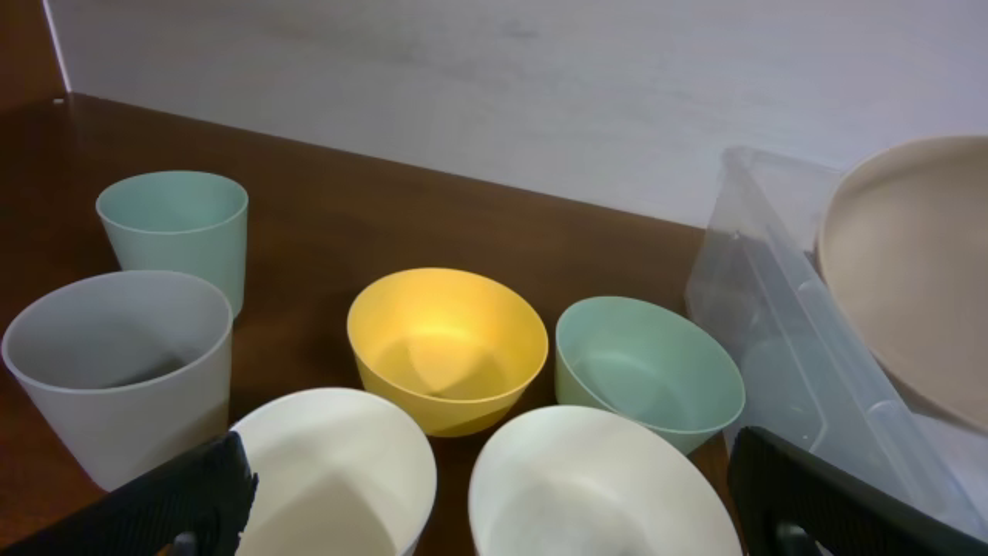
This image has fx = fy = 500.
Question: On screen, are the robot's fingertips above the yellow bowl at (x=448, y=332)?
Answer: no

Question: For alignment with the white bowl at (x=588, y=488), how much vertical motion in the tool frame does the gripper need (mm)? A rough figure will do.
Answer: 149 down

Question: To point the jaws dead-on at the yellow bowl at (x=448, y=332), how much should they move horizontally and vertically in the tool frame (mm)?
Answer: 34 to the left, then 120 down

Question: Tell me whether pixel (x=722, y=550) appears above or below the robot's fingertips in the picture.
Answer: below

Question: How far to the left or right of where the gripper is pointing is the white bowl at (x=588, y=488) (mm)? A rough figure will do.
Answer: 51 to the right

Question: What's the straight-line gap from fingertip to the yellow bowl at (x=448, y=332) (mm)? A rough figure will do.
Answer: 267

